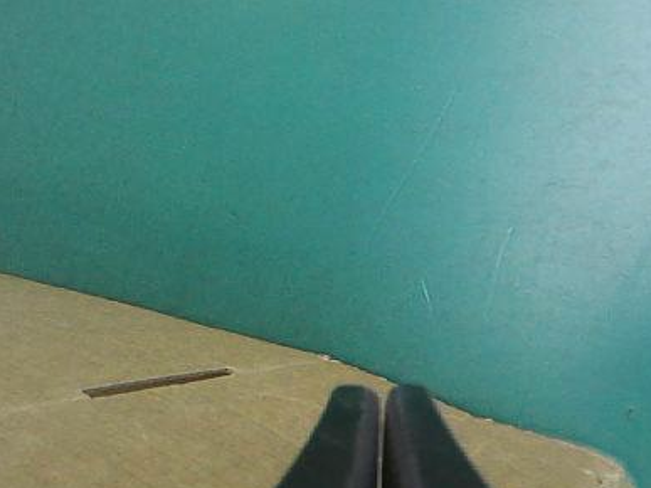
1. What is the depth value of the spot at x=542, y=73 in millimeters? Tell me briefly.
Depth: 270 mm.
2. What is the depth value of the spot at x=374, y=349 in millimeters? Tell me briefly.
Depth: 293 mm.
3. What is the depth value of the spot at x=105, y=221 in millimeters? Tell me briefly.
Depth: 345 mm.
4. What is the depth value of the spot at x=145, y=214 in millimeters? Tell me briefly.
Depth: 337 mm.
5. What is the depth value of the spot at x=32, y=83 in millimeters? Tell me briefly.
Depth: 364 mm.
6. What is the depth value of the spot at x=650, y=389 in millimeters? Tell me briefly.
Depth: 253 mm.
